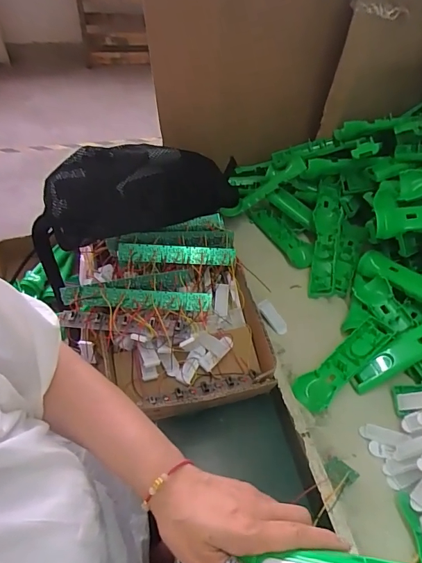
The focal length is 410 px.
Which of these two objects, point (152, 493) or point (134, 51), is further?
point (134, 51)

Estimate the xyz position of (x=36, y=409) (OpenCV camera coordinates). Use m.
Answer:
(-0.142, 0.104, 0.330)

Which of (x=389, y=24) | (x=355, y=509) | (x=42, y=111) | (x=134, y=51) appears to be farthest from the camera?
(x=134, y=51)

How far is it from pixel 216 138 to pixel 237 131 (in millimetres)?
59

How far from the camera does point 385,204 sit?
22.97 inches

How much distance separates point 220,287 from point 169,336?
12.3 centimetres

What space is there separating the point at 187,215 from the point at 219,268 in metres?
0.094

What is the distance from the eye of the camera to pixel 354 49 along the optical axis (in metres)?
0.598

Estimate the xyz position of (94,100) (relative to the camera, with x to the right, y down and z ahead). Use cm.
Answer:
(-39.7, -61.7, 138.2)

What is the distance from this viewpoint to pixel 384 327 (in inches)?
22.05

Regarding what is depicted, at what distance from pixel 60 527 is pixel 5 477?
0.050 meters

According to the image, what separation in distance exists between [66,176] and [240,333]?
300mm

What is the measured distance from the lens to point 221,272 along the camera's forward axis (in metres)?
0.599

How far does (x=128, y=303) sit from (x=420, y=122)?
0.519m

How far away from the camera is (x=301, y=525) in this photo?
0.988 feet

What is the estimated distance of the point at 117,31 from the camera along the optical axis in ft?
4.394

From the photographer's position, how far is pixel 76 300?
488 millimetres

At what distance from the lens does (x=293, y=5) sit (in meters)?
0.595

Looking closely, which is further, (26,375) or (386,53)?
(386,53)

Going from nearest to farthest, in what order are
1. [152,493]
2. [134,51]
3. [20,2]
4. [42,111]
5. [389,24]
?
[152,493] < [389,24] < [20,2] < [42,111] < [134,51]

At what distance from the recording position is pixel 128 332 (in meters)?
0.484

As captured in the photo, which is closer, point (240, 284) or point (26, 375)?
point (26, 375)

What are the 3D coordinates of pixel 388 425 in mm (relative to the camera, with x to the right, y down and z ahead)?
(223, 181, 510)
